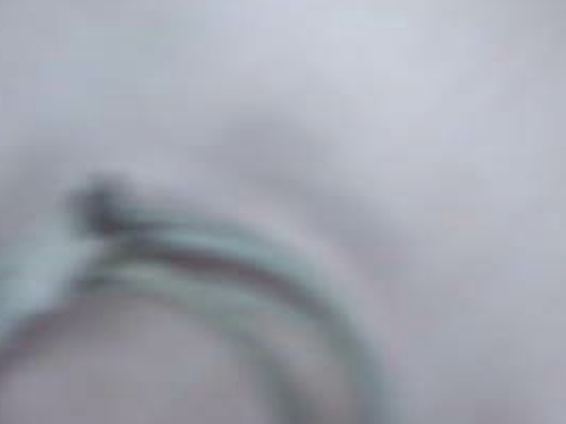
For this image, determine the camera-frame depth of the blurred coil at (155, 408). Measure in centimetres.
about 15.1 centimeters
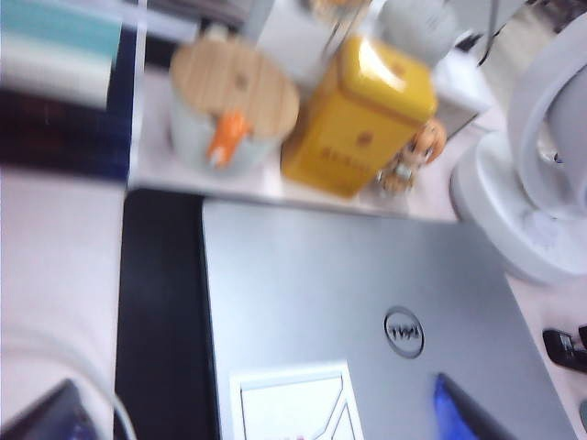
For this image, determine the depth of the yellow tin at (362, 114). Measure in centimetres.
about 34.7 centimeters
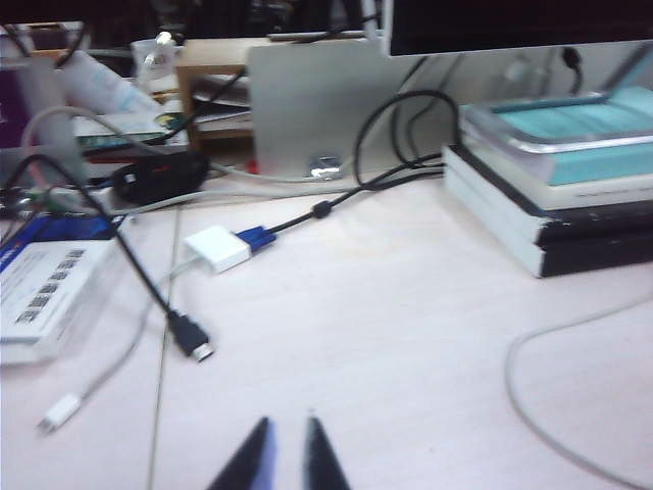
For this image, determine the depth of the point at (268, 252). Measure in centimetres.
about 46.0 centimeters
